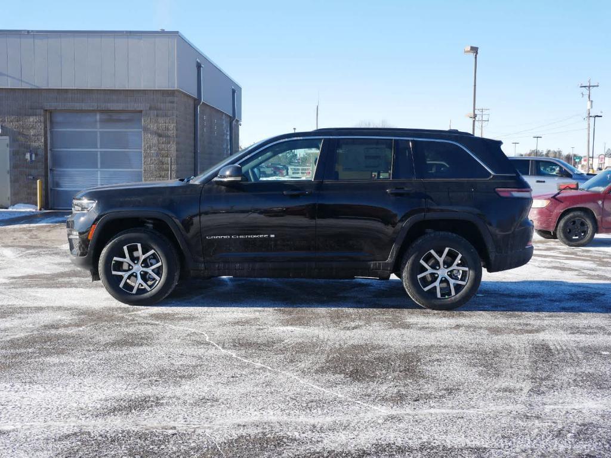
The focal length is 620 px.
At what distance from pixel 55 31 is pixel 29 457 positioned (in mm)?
20892

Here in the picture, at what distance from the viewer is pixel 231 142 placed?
3566 centimetres

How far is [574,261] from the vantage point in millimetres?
10688

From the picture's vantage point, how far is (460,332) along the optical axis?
19.4 feet

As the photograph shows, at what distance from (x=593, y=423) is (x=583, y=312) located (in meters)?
3.27

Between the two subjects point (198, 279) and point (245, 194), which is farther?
point (198, 279)

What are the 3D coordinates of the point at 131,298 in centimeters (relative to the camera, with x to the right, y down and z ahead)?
(-192, 77, 680)

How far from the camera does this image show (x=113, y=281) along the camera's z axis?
6758 millimetres

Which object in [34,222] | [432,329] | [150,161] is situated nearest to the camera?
[432,329]

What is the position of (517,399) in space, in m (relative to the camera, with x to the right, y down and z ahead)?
(1.43, 1.15, 4.16)

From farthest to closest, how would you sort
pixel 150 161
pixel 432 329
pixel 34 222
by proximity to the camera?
pixel 150 161 → pixel 34 222 → pixel 432 329

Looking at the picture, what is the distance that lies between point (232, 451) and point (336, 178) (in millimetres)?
3915

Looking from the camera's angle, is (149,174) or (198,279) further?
(149,174)

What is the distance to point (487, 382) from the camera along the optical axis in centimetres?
449

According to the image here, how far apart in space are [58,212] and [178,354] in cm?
1711

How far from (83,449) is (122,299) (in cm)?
355

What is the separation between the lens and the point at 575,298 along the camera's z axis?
24.6 ft

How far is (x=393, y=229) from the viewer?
6.71 m

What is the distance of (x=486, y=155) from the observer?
6.91 metres

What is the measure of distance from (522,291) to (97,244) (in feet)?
17.3

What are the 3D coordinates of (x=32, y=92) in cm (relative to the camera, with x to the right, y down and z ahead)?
(-956, -477, 2162)

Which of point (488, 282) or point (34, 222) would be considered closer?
point (488, 282)

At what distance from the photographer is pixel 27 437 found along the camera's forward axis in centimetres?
350
